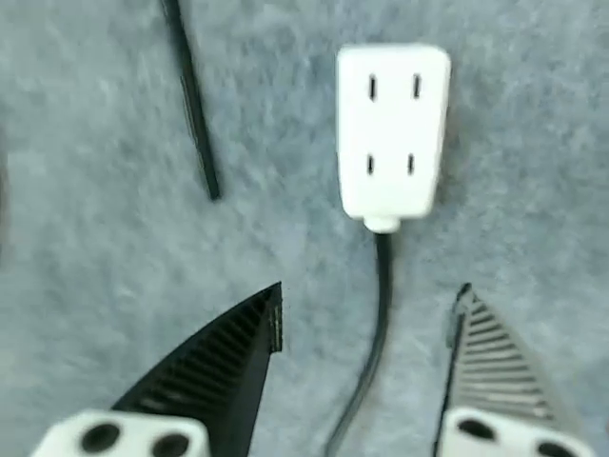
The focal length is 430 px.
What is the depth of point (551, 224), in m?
0.151
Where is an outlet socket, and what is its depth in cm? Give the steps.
Location: (392, 129)
Edges: (393, 44), (393, 231)
Apparent size = 231 − 44 = 187 px
Actual size ≈ 5.7 cm
Distance = focal length × actual size / apparent size = 430 × 5.7 / 187 = 13.1 cm
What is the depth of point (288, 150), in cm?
14.4
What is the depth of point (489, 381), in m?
0.086
